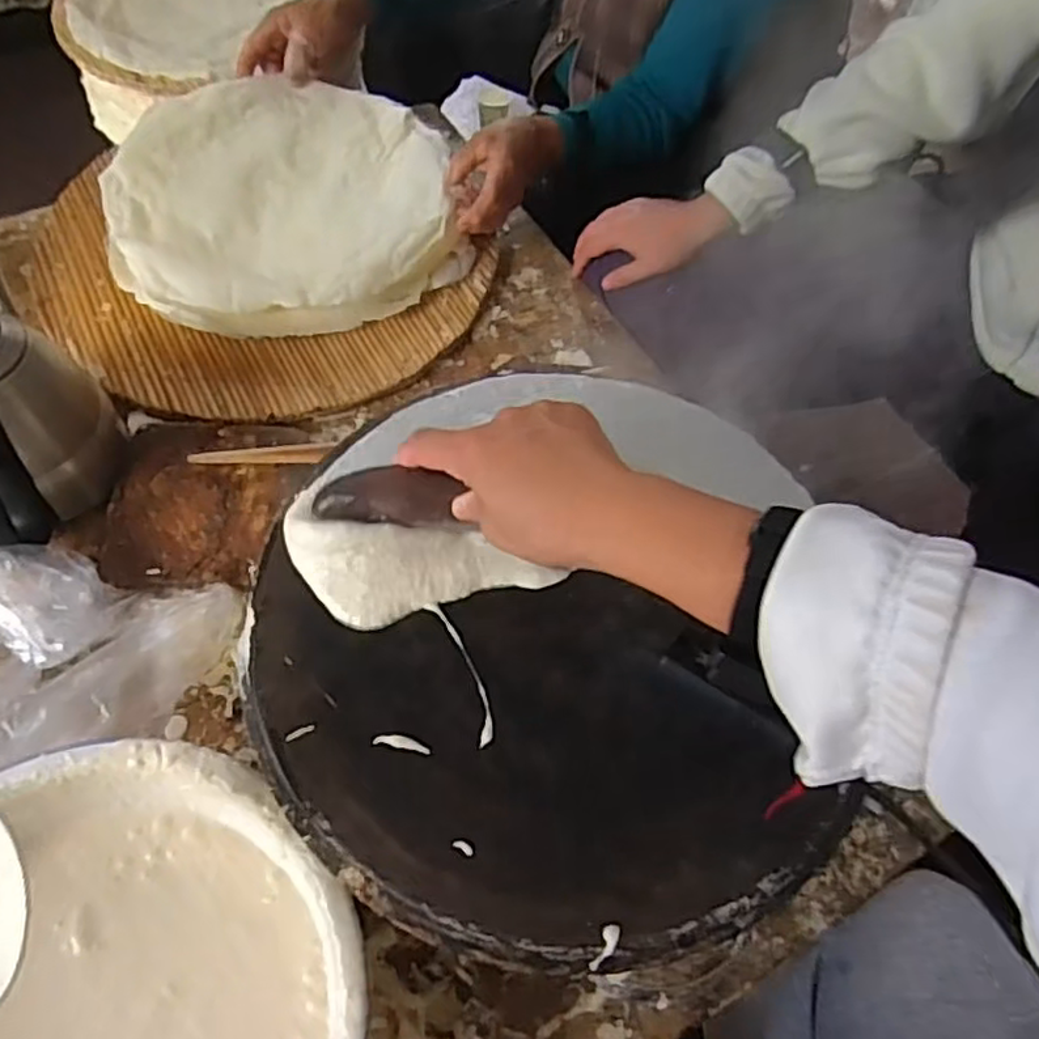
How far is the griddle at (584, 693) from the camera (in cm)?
47.8
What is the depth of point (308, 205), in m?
0.790
